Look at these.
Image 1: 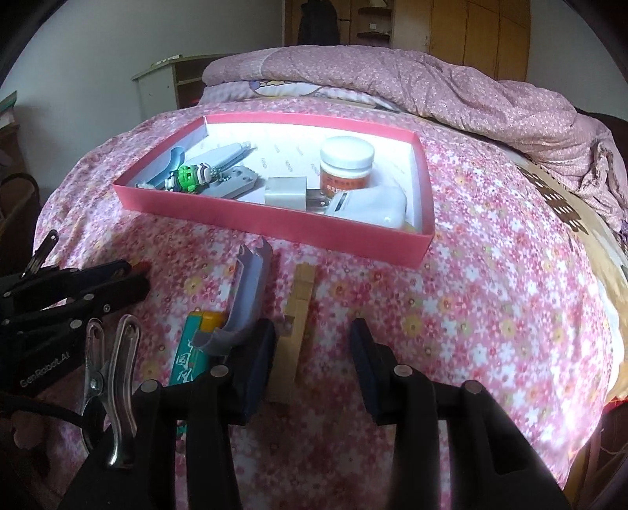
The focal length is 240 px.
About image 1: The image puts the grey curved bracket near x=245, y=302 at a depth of 120mm.
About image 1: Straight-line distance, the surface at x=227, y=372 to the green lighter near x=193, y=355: 41mm.
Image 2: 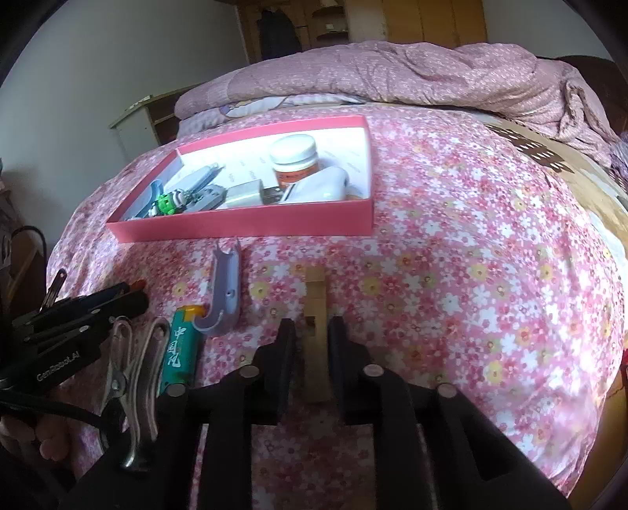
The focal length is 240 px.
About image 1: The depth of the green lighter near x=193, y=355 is 102mm.
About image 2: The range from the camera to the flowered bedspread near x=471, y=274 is 124mm.
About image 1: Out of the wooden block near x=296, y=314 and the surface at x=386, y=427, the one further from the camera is the wooden block near x=296, y=314.
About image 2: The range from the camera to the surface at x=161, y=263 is 178mm.
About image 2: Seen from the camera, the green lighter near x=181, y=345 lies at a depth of 117mm.
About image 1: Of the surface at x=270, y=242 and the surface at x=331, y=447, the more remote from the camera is the surface at x=270, y=242.
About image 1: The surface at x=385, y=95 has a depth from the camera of 557mm.
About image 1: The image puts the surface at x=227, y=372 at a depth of 74mm.
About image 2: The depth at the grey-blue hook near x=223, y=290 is 142mm.
